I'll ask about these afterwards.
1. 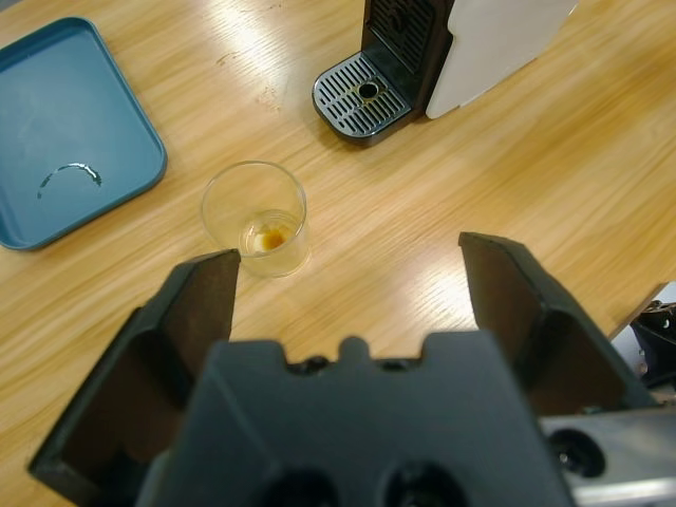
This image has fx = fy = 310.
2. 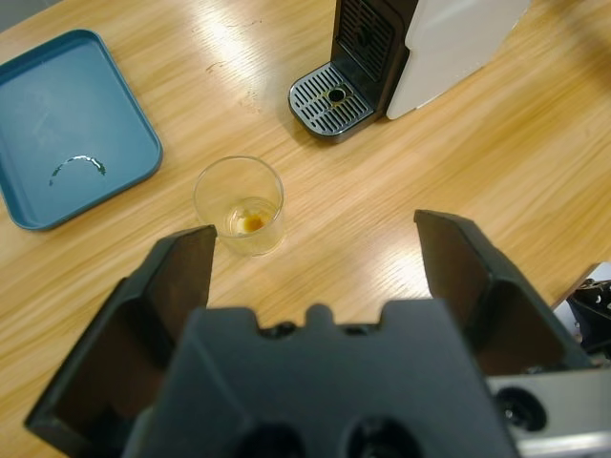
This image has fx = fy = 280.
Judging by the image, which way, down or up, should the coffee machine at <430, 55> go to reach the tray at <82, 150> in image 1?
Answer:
Down.
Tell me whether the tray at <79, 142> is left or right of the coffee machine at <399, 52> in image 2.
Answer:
Left.
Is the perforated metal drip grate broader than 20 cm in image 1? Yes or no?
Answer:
No.
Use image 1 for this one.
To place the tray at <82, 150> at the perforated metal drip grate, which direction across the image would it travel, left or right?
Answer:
Right.
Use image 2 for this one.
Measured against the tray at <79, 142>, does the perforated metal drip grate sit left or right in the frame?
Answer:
Right.
